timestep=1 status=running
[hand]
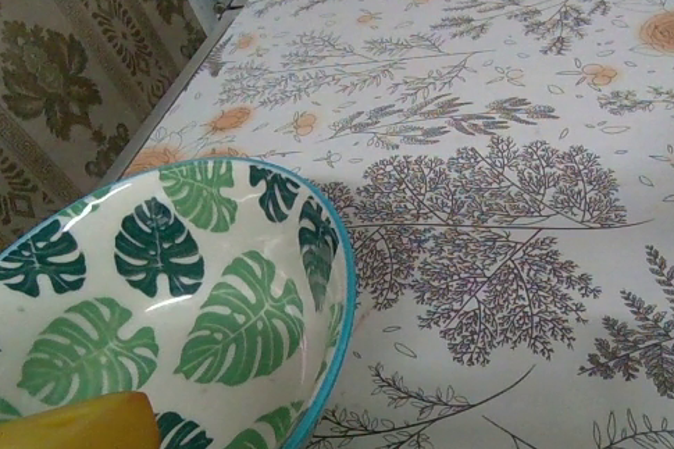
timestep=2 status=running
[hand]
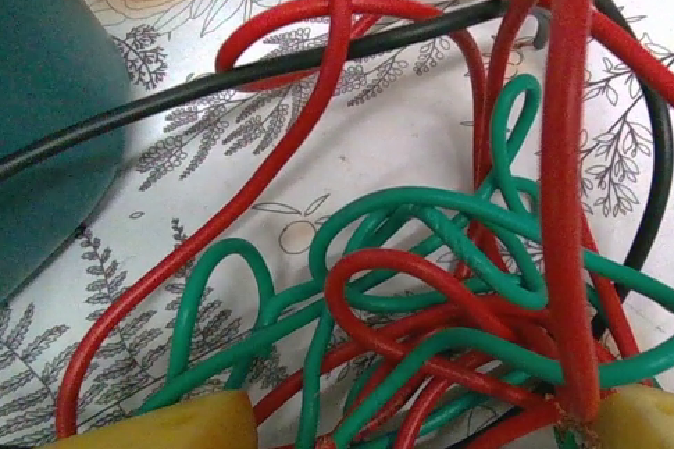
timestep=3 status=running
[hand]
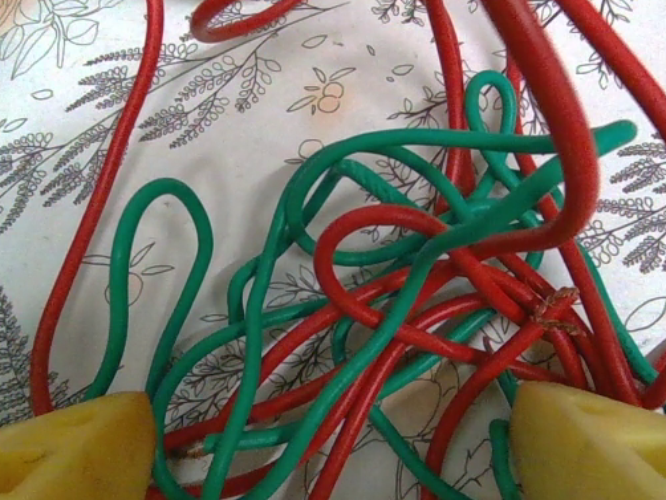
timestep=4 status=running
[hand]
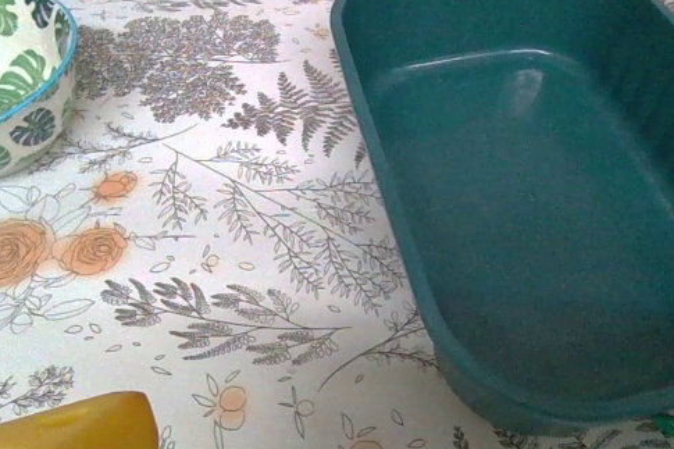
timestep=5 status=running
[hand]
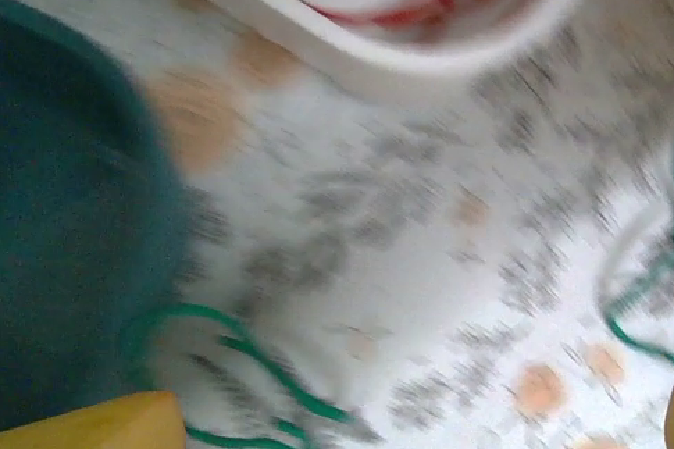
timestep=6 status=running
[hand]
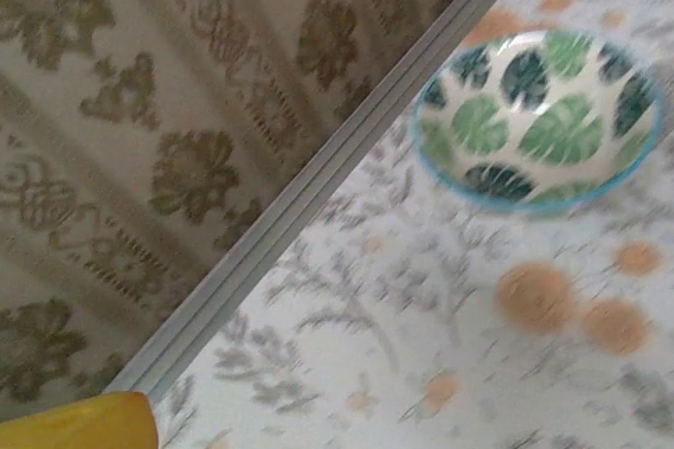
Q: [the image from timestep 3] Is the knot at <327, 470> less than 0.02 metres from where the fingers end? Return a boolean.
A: true
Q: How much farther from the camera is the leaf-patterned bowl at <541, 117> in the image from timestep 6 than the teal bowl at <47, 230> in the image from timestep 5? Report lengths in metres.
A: 0.138 metres
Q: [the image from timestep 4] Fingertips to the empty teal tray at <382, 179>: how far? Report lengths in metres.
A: 0.113 metres
